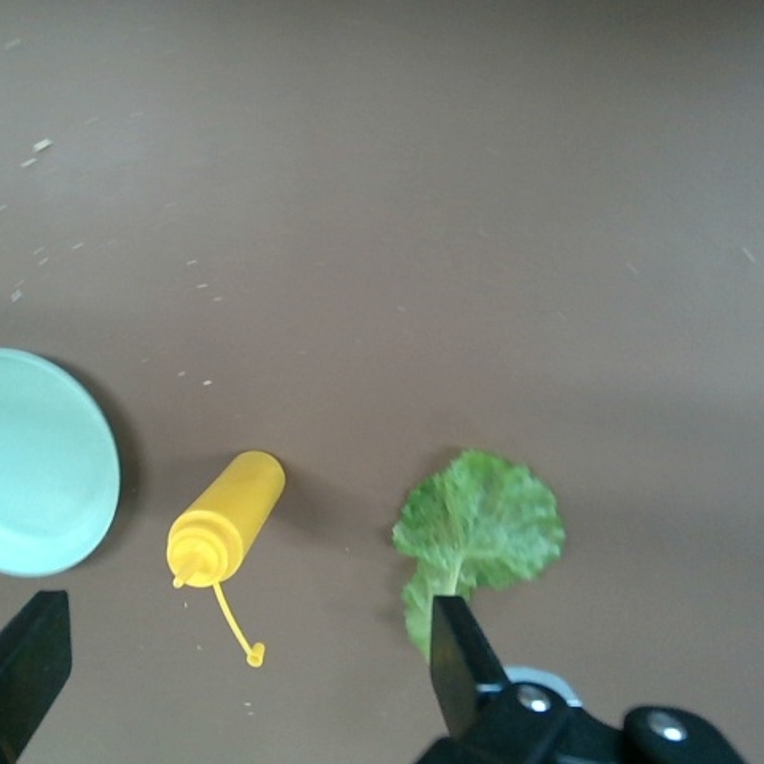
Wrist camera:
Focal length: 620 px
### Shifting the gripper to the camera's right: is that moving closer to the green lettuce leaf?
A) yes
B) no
A

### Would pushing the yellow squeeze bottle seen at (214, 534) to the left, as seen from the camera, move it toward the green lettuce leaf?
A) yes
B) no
B

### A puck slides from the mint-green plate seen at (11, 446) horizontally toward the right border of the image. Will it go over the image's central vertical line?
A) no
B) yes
B

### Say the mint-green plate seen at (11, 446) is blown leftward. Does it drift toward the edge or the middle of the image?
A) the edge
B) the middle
A

